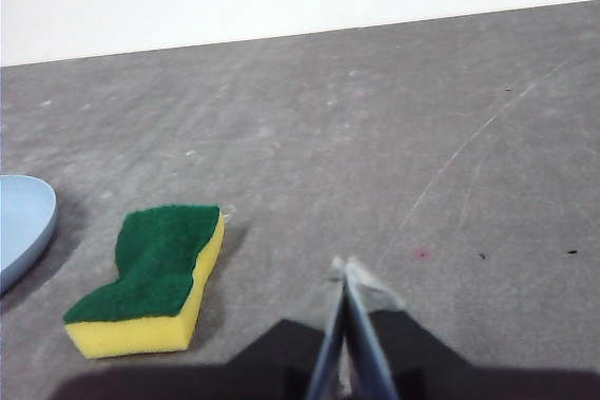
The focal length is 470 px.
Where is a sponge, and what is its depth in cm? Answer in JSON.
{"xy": [143, 312], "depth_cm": 24.7}
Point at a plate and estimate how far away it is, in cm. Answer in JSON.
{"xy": [26, 196], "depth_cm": 40.5}
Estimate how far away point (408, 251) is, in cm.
31.0
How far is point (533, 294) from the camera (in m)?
0.267
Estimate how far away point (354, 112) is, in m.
0.498
